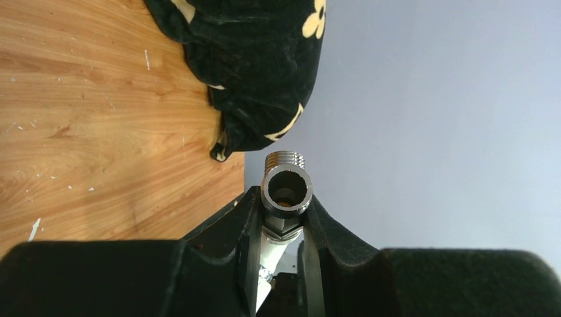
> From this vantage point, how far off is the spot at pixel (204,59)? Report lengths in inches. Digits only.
18.3
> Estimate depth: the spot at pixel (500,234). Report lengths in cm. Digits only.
74.5
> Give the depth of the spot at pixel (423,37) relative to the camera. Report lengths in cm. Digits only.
70.0
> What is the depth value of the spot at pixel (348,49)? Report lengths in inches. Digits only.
29.3
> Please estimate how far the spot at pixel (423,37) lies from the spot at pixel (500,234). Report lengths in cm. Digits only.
54.9
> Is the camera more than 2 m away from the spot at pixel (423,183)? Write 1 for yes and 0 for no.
0
